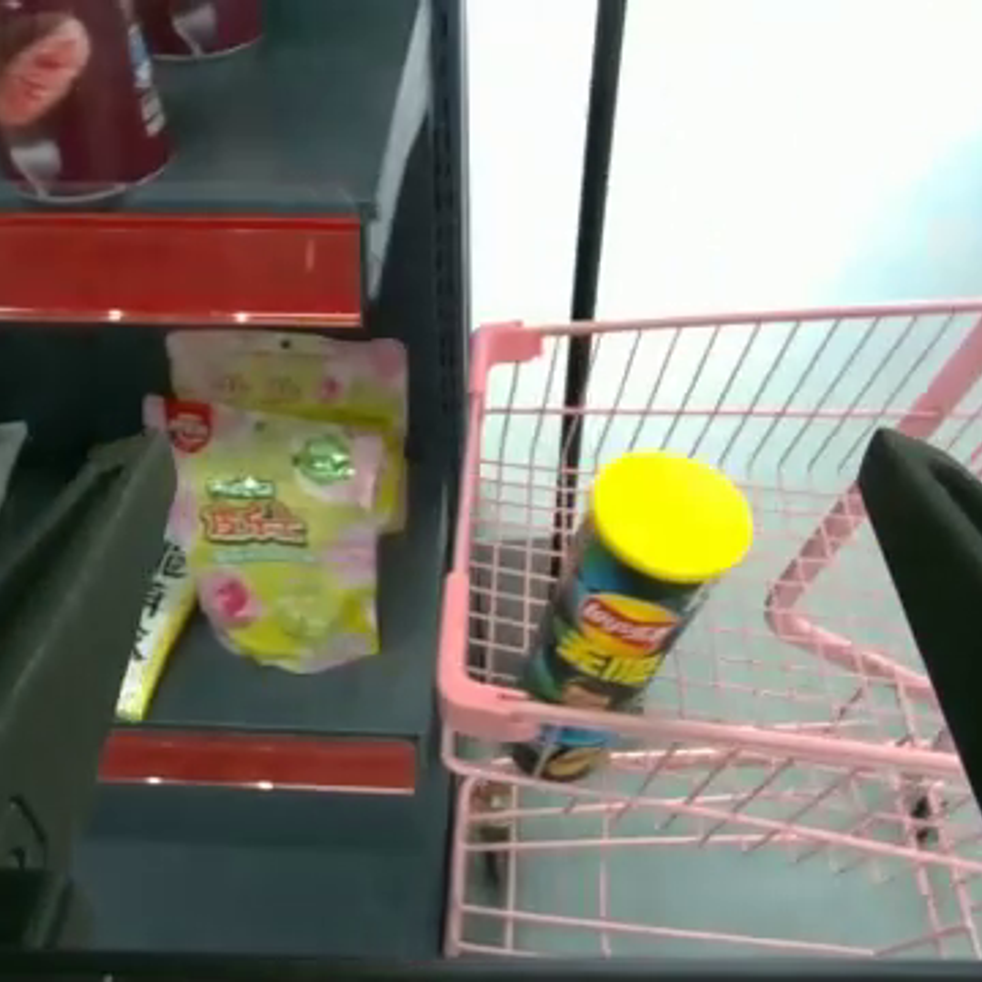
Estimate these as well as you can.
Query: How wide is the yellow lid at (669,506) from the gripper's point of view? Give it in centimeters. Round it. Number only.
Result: 7
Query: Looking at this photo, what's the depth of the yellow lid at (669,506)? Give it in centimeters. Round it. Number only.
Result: 38
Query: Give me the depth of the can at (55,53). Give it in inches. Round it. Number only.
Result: 12
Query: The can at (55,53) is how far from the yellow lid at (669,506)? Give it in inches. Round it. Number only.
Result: 11
